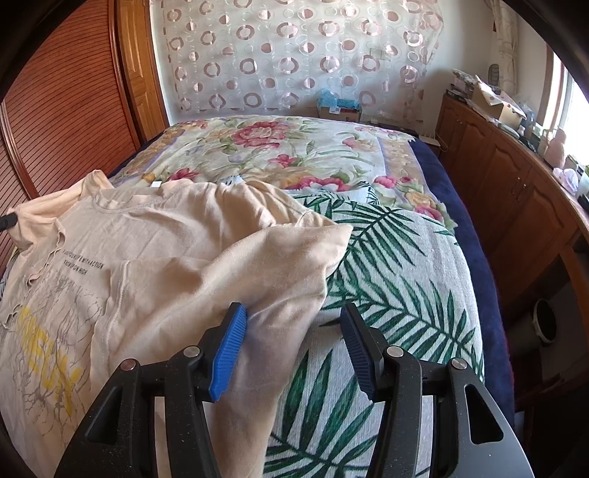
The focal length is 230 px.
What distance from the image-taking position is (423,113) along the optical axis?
135.9 cm

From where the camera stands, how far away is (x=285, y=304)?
11.6 cm

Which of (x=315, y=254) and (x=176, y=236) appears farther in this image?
(x=176, y=236)

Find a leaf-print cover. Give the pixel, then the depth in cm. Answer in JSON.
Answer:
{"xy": [398, 265], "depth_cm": 14.3}

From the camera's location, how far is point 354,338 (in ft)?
0.292

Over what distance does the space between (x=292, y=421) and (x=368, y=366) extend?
0.054 meters

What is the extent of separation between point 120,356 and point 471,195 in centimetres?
162.5

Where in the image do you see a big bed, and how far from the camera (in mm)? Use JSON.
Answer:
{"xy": [429, 168], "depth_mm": 730}

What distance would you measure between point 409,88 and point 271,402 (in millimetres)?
1928

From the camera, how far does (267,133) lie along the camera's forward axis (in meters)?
0.880

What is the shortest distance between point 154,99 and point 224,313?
2198mm

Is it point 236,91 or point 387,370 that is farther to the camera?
point 236,91

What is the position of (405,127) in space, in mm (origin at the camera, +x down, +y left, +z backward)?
(-998, -880, -1472)

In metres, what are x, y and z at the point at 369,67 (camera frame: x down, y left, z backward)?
(-1.336, -0.540, -1.182)

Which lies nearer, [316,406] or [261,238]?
[316,406]

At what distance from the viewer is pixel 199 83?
1.375m

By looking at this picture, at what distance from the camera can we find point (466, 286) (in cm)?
13.0

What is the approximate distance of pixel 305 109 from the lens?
4.994 ft

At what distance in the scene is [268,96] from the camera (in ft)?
4.817
